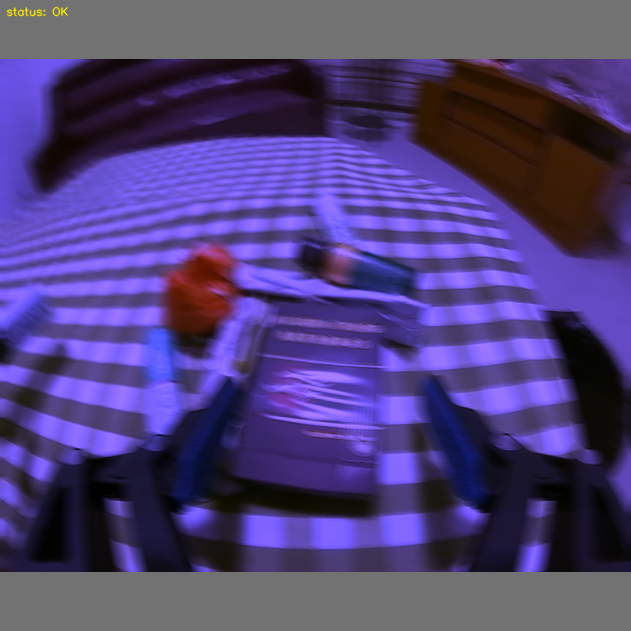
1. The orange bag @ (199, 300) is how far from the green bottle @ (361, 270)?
Somewhere around 0.080 m.
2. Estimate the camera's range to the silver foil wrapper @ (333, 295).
About 0.153 m from the camera.
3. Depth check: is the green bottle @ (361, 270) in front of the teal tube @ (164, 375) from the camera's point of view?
nope
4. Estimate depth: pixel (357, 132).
About 1.725 m.
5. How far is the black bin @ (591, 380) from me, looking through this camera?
It's 0.256 m away.
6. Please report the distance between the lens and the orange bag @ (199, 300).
That's 0.134 m.
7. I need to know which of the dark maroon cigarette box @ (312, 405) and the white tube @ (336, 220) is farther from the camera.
the white tube
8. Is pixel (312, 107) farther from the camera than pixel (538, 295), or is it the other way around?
Farther: pixel (312, 107)
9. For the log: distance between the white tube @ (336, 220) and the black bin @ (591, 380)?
About 0.356 m, straight-line.
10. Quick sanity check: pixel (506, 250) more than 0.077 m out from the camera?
yep
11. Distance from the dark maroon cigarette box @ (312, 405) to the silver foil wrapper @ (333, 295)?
My estimate is 0.064 m.
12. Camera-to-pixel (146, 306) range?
0.172 m or so.
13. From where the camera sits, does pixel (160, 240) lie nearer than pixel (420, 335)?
nope
